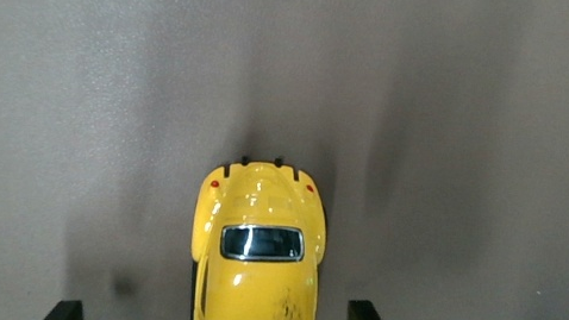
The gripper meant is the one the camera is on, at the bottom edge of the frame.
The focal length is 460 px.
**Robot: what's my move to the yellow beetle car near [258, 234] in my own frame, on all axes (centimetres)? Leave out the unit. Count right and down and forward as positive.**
+1.5, -3.2, -1.4

